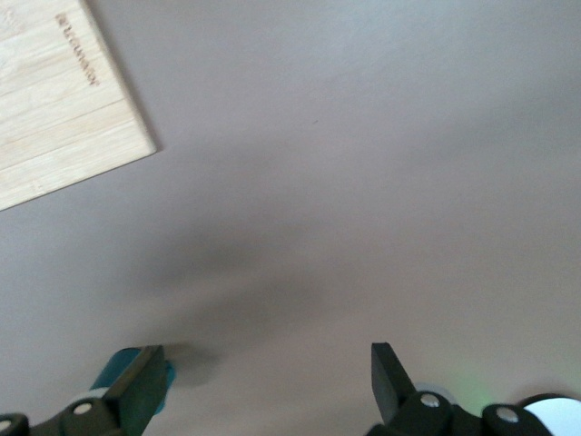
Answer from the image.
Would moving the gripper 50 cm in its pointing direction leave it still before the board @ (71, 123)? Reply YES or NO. NO
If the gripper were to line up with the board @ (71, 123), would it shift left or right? The board @ (71, 123)? left.
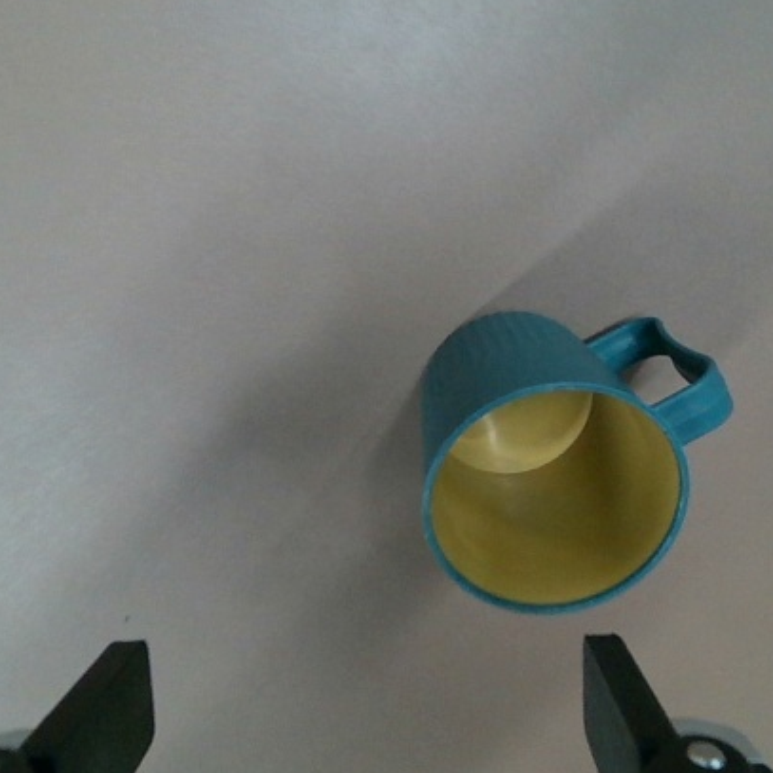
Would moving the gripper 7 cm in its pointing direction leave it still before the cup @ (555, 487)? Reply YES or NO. YES
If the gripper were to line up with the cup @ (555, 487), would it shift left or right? The cup @ (555, 487)? right.
